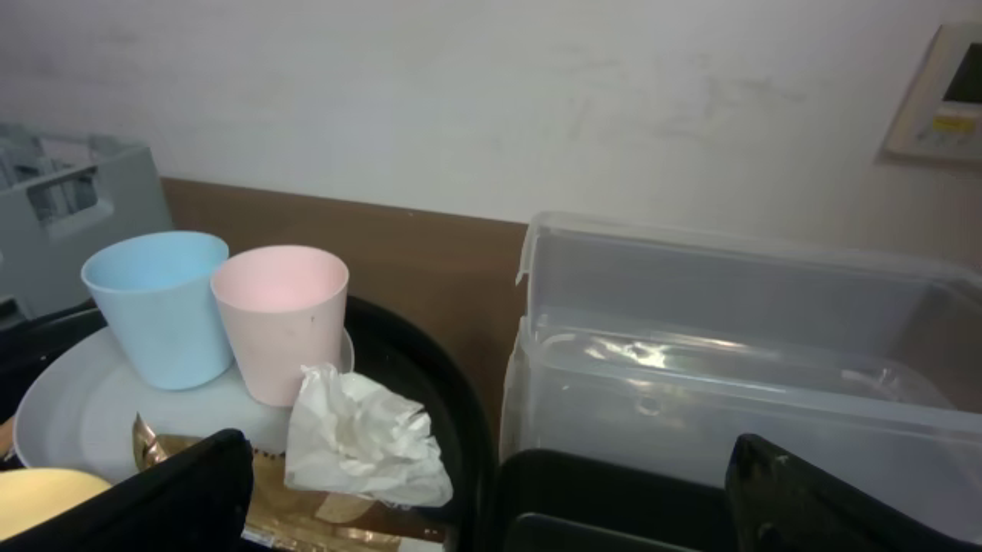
Input: Would swinging the camera right bring the plate @ <86, 397> closer to the middle of the image?
Output: no
Input: For someone behind the camera facing the same way, is the blue cup on their left-hand side?
Output: yes
